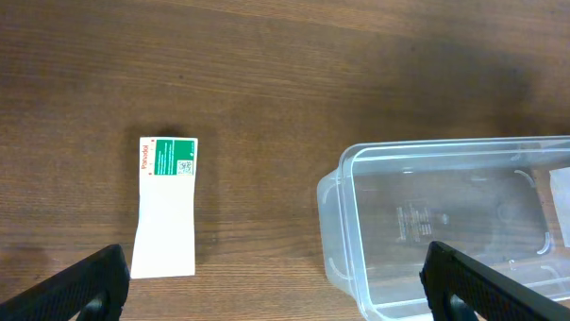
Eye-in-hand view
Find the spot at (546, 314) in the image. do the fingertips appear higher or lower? higher
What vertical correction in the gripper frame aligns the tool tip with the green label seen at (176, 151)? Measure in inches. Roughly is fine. 2 inches down
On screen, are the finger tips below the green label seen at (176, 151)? yes
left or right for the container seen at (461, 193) right
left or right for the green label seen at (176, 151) left
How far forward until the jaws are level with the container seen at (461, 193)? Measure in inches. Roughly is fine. 9 inches
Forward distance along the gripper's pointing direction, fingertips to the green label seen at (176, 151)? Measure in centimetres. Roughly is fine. 18 centimetres
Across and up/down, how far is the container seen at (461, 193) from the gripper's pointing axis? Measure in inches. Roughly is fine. 9 inches right / 5 inches down
